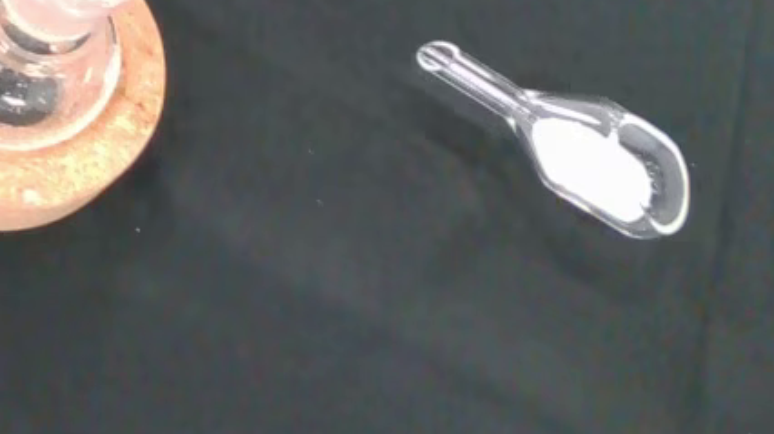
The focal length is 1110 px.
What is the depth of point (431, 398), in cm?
33.2
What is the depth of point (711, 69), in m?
0.42
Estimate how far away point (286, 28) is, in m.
0.35
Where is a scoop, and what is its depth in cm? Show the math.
Location: (596, 155)
Edge pixels: (420, 49), (687, 209)
Size in the image = sqrt((687 - 420)^2 + (209 - 49)^2) = 311 px
Actual size: about 10.7 cm
Distance = focal length * actual size / size in the image = 1110 * 10.7 / 311 = 38.2 cm
